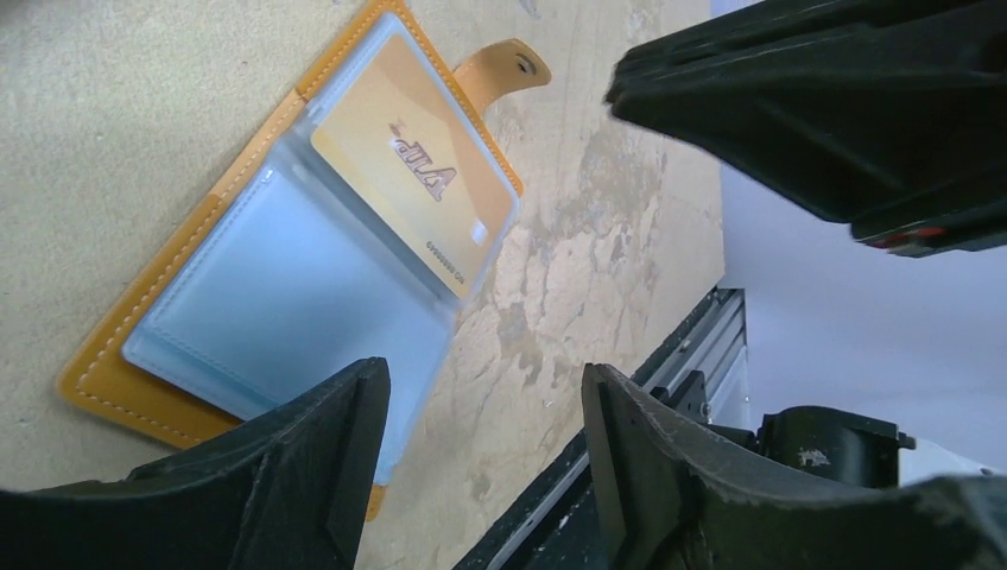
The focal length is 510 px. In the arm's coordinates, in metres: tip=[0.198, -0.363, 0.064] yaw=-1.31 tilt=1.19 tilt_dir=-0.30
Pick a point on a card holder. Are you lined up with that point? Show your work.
Card holder: pixel (291, 236)
Spot straight below the gripper: (364, 361)
Gap right in the picture ≈ -0.034 m
Gap up in the picture ≈ 0.039 m
Picture right, in the arm's axes = (cos(yaw), sin(yaw)) = (cos(-1.31), sin(-1.31)) = (0.258, -0.966)
Picture up, in the arm's axes = (-sin(yaw), cos(yaw)) = (0.966, 0.258)
Move = gap right × picture right + gap up × picture up = -0.034 × (0.258, -0.966) + 0.039 × (0.966, 0.258) = (0.029, 0.043) m
Target = tip + move = (0.198, -0.363) + (0.029, 0.043) = (0.227, -0.320) m
Length of the move = √(0.029² + 0.043²) = 0.052 m
Lined up (within 0.02 m)? 0.052 ≥ 0.02, so no
